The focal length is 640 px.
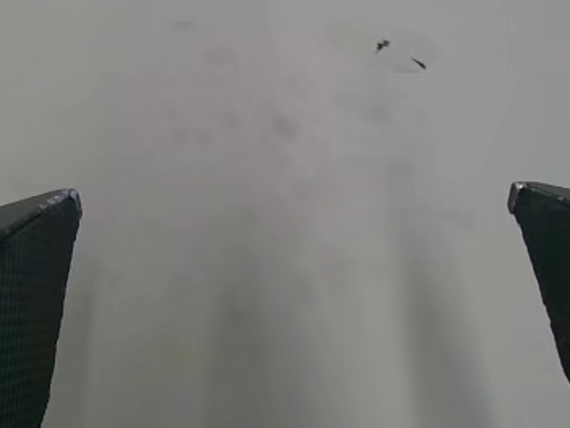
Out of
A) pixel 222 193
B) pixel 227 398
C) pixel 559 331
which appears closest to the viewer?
pixel 559 331

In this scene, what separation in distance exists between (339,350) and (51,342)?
0.239ft

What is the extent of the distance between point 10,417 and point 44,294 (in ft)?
0.060

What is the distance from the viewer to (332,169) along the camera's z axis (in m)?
0.169

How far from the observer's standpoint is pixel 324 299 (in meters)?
0.151

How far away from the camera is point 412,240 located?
0.162m

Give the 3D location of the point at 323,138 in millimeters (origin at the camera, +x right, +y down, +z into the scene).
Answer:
(10, -21, 174)

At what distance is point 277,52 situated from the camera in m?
0.186

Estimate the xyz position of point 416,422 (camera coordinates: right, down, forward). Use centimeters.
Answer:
(2.7, 4.3, 14.0)

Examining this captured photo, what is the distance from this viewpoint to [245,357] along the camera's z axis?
14.0 cm

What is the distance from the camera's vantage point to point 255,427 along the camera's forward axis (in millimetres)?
133

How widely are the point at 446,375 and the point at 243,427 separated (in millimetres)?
47

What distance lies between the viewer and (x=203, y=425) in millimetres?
130

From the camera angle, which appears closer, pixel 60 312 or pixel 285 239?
pixel 60 312

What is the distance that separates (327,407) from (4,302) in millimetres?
86

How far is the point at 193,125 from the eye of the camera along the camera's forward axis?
16.9 centimetres

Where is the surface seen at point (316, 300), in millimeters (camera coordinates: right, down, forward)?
(7, 20, 150)

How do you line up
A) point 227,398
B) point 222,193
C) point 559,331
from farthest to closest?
1. point 222,193
2. point 227,398
3. point 559,331

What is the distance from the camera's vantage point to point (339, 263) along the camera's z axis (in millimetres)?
156

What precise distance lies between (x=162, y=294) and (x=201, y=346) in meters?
0.015

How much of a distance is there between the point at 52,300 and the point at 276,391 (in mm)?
63

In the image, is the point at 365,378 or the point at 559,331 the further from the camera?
the point at 365,378

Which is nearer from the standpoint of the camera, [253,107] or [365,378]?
[365,378]
